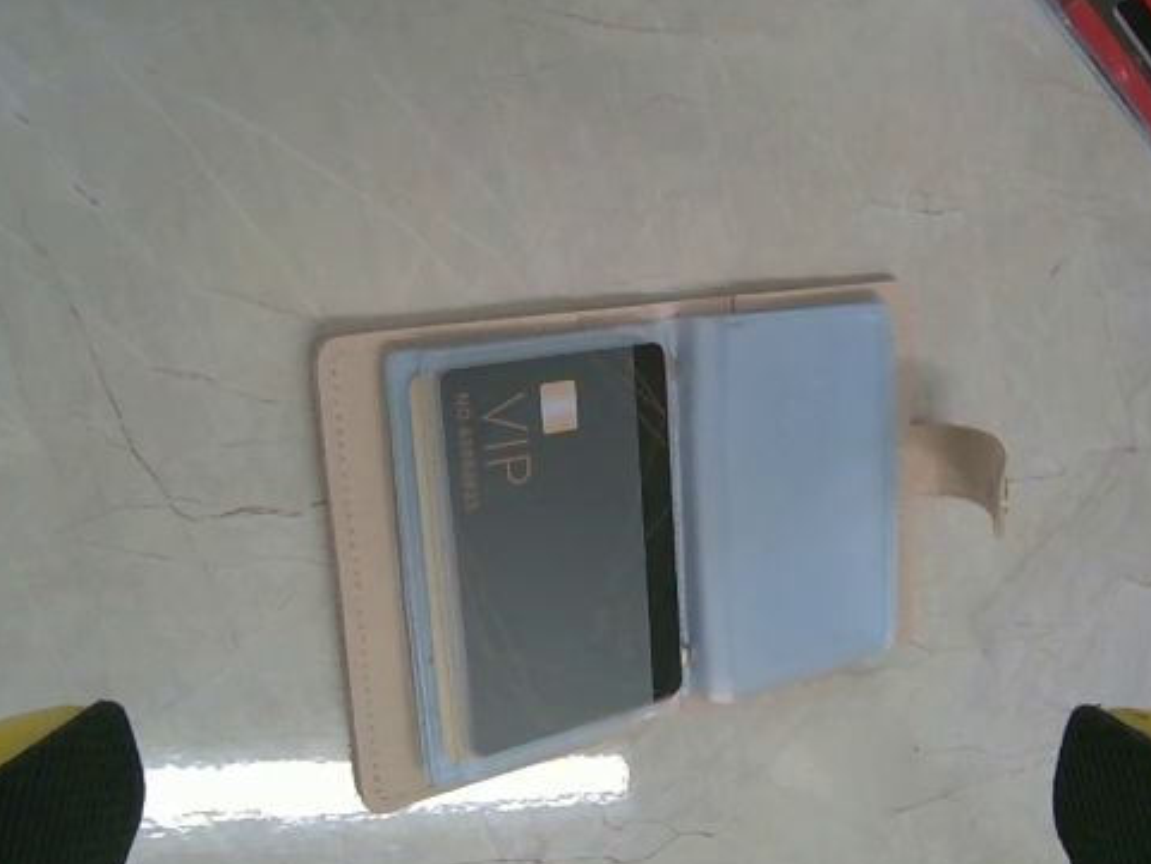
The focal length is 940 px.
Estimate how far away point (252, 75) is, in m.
0.18
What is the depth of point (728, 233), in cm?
23.1
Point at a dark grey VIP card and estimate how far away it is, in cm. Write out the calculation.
Pixel: (551, 436)
Opposite edges: (550, 357), (580, 725)
Span in the image = √((580 − 550)² + (725 − 357)²) = 369 px
Real span ≈ 8.5 cm
Depth = focal length × real span / span in the image = 940 × 8.5 / 369 = 21.7 cm
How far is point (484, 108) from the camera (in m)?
0.20
